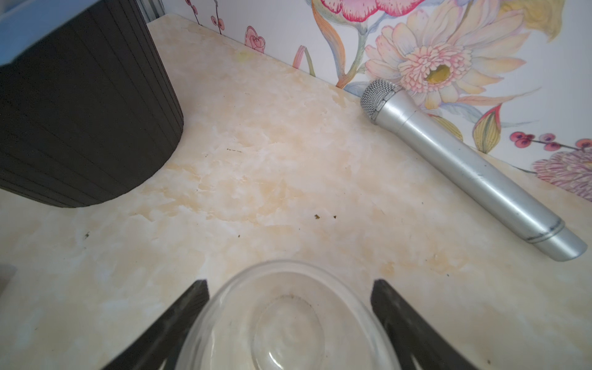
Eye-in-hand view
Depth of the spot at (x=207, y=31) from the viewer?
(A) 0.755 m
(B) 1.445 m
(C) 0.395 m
(C) 0.395 m
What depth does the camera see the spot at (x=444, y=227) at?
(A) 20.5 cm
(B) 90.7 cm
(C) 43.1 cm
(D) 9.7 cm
(A) 20.5 cm
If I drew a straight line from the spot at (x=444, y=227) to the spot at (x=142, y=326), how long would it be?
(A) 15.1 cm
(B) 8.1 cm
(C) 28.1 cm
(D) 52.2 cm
(C) 28.1 cm
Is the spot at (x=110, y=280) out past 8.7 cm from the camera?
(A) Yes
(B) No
(A) Yes
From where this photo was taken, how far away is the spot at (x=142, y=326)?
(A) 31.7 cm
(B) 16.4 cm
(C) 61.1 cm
(B) 16.4 cm
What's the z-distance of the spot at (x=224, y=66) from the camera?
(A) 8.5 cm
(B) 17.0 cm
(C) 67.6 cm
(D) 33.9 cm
(D) 33.9 cm
